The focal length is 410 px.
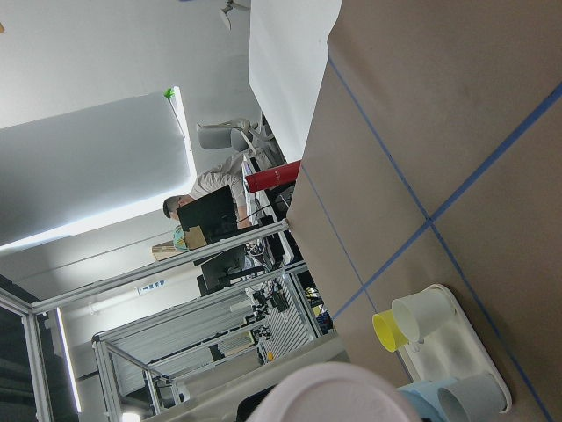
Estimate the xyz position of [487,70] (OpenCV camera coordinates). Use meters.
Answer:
(0.244, -0.165, 0.481)

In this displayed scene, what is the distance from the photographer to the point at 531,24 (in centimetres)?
41.3

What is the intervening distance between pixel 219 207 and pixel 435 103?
1.795 metres

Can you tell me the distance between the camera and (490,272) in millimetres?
585

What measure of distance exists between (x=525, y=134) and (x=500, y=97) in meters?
0.052

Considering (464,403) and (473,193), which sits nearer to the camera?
(473,193)

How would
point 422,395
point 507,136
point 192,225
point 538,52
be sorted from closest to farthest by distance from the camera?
1. point 538,52
2. point 507,136
3. point 422,395
4. point 192,225

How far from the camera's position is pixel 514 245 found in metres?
0.527

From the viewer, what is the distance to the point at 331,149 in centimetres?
96.9

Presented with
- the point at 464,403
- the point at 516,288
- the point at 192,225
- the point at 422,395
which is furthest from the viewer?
the point at 192,225

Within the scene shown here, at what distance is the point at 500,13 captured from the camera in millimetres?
443

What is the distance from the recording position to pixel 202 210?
222.8 cm

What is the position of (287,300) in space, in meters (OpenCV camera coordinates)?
(0.030, 0.486, 2.179)

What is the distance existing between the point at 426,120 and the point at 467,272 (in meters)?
0.244

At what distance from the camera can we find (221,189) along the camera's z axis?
2.227 meters

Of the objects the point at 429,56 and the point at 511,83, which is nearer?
the point at 511,83

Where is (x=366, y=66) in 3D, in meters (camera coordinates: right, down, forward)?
(0.150, -0.253, 0.719)

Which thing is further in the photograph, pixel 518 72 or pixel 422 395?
pixel 422 395

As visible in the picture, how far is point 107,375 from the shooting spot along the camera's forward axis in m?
1.808

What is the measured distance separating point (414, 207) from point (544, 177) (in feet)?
0.892

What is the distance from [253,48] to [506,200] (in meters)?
1.322

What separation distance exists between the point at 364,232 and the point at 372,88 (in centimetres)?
34.3

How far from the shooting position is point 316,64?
113.7cm
